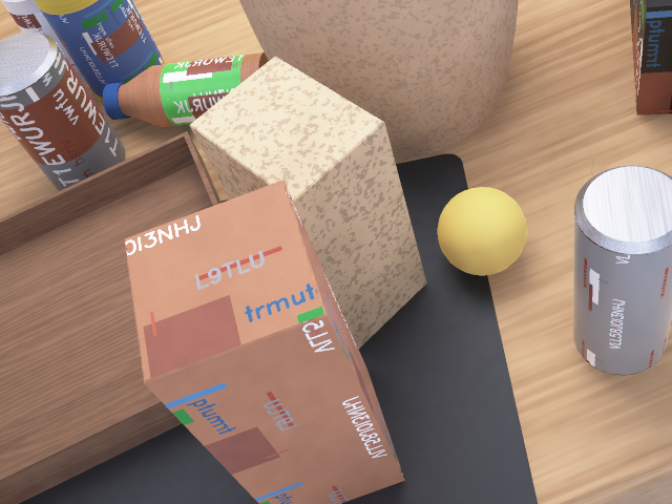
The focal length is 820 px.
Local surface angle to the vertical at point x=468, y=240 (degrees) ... 41 deg
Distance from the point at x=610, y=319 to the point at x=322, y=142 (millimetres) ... 177 mm
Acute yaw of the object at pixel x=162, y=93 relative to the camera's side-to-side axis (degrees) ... 5 deg
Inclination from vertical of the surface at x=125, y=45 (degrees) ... 0 deg
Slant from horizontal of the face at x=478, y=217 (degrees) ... 19 deg
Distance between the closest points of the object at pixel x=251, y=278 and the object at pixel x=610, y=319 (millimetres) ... 123 mm
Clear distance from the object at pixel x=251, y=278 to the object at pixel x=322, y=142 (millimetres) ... 15 mm
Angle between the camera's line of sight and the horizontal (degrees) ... 53 deg
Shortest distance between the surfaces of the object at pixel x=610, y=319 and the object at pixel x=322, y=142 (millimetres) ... 99 mm
